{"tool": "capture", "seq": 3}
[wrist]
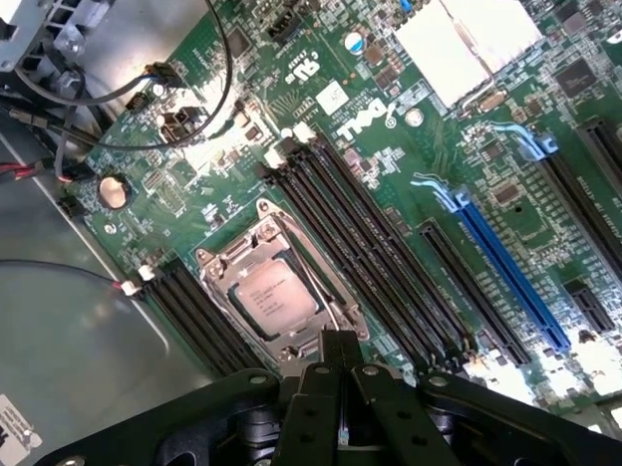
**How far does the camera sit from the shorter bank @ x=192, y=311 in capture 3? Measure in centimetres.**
Approximately 26.3 centimetres.

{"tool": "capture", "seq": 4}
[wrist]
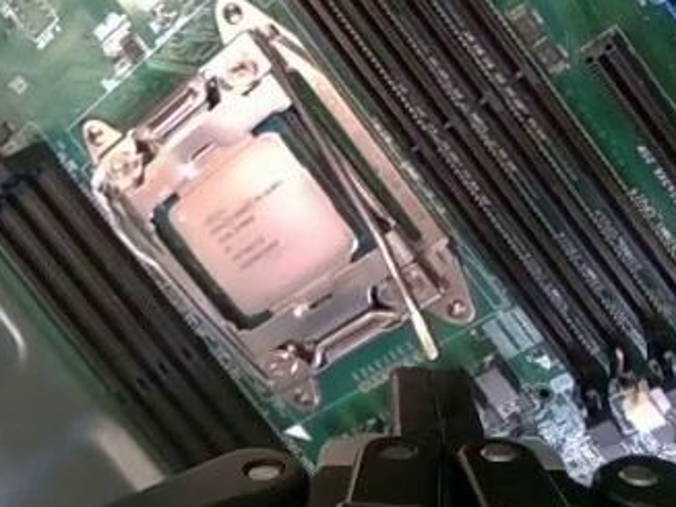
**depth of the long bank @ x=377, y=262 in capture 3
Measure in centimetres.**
Approximately 21.6 centimetres.

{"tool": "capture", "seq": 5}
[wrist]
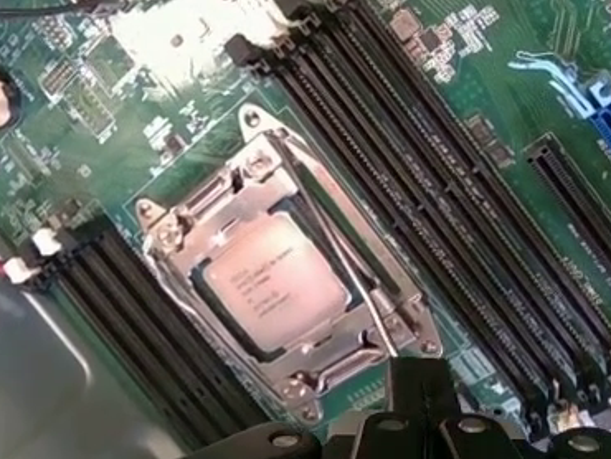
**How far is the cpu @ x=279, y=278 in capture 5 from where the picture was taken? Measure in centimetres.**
Approximately 22.0 centimetres.

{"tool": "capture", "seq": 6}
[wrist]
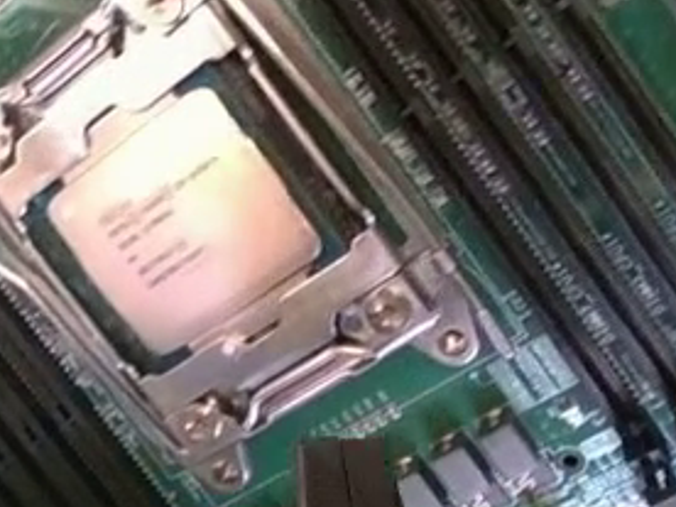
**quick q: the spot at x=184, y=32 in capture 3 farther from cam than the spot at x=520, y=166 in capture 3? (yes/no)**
Yes.

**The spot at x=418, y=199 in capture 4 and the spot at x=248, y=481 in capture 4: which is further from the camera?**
The spot at x=418, y=199 in capture 4.

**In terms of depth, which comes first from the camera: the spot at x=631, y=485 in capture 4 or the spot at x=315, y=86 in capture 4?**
The spot at x=631, y=485 in capture 4.

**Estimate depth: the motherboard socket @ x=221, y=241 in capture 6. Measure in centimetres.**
Approximately 17.9 centimetres.

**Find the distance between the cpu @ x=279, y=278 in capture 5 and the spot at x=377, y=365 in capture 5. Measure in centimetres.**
Approximately 4.6 centimetres.

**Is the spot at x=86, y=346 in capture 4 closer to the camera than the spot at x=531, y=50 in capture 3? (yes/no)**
No.

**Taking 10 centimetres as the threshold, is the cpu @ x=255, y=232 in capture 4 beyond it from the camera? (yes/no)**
Yes.

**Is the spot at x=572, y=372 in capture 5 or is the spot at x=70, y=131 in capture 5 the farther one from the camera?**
The spot at x=70, y=131 in capture 5.

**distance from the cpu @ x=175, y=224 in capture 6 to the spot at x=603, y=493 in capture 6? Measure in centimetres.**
Approximately 9.7 centimetres.

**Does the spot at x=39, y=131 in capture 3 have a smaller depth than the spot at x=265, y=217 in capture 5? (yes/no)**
No.

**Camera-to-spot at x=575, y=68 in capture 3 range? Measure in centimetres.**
Approximately 16.7 centimetres.

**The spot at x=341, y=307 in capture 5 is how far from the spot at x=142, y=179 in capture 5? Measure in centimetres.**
Approximately 8.5 centimetres.

